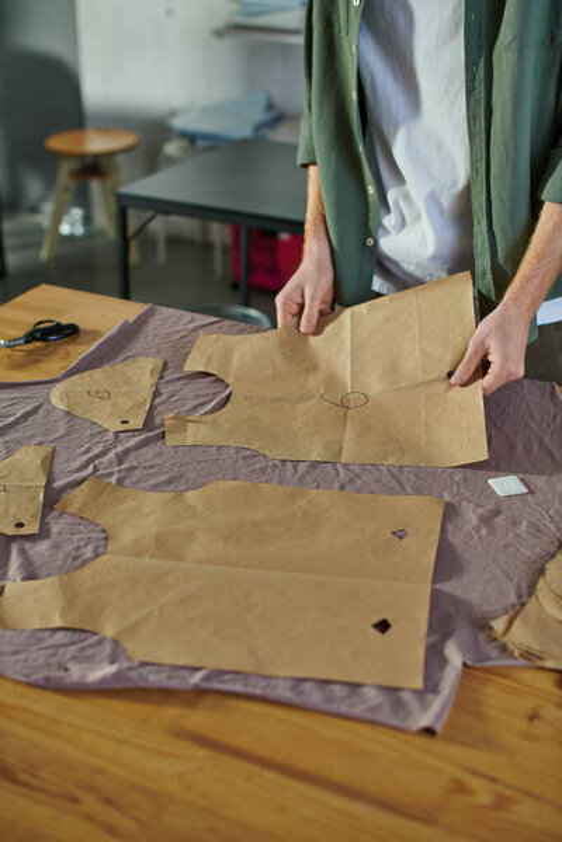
From the camera's viewpoint, the closer of the brown paper pattern piece seen at (349, 386) and the red plastic container is the brown paper pattern piece.
The depth of the blue fabric bundle seen at (226, 119) is 4.9 metres.
The camera sees the dark table in background seen at (221, 195) at a depth of 3.4 metres.
The span of the brown paper pattern piece seen at (349, 386) along its longest direction is 0.5 metres.
At full length, the blue fabric bundle seen at (226, 119) measures close to 0.4 metres.
